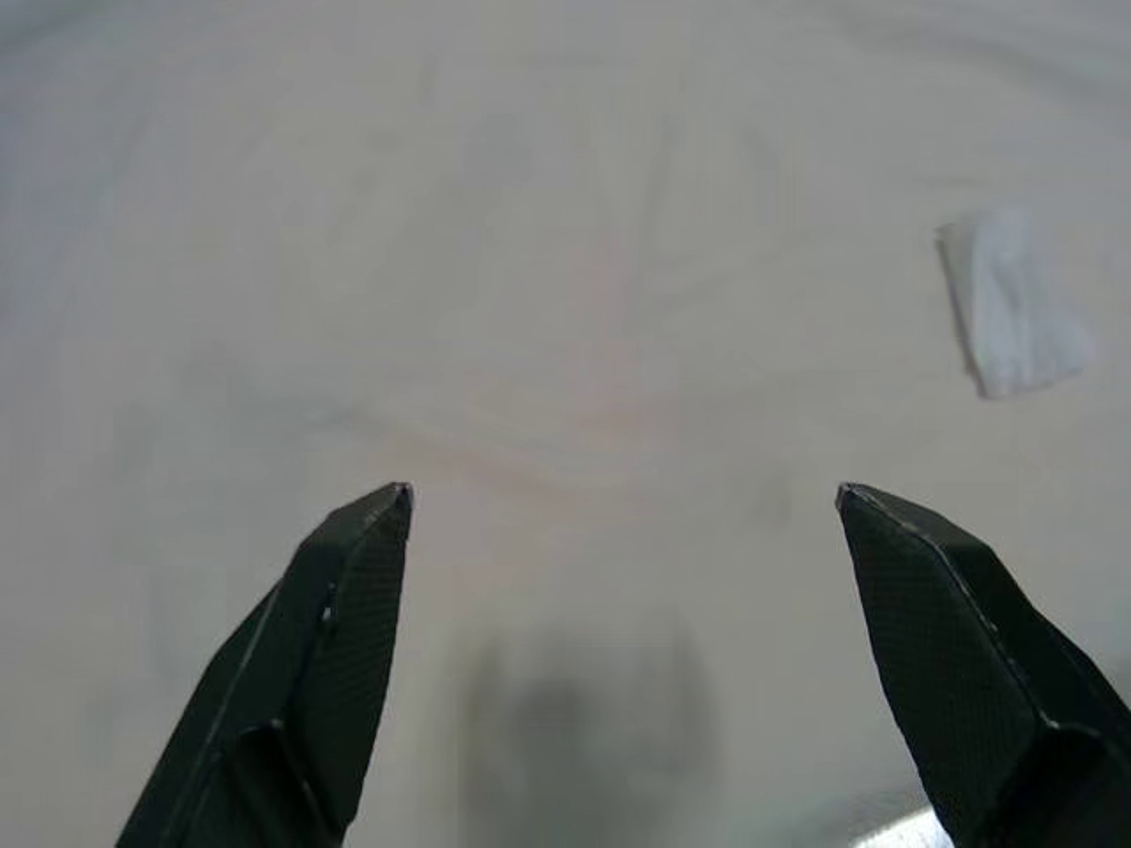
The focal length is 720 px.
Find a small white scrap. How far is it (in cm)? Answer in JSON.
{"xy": [1009, 304], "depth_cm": 34.1}
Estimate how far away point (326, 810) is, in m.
0.073
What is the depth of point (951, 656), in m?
0.078
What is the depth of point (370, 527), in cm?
9.2
